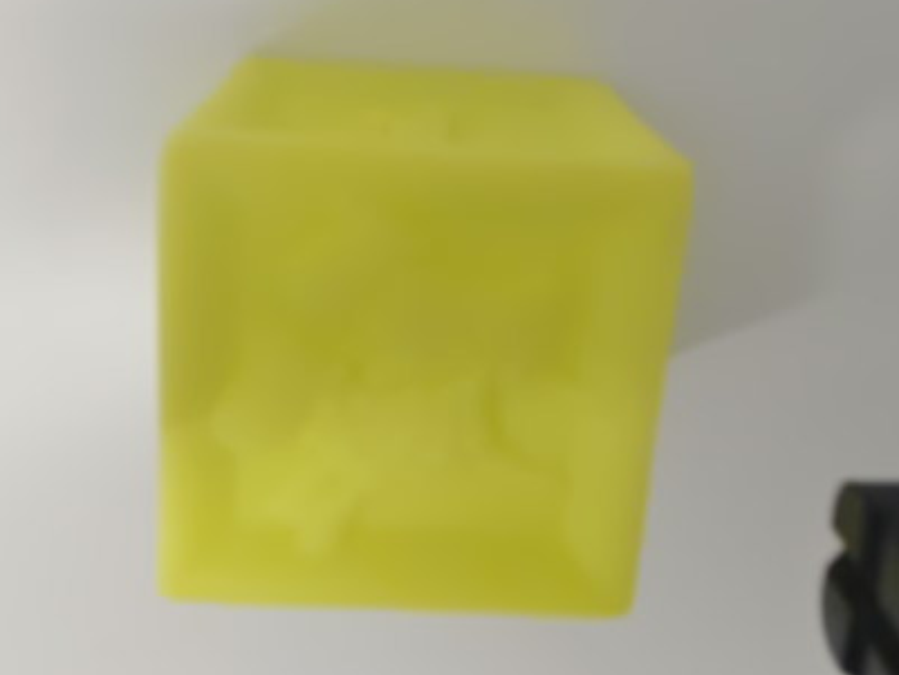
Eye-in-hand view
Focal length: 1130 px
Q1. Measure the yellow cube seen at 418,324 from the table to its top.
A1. As it sits, the yellow cube seen at 418,324 is 5.7 centimetres tall.

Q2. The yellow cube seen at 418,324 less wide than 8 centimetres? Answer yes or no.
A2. Yes

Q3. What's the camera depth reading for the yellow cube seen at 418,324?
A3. The distance between the lens and the yellow cube seen at 418,324 is 12.1 centimetres.

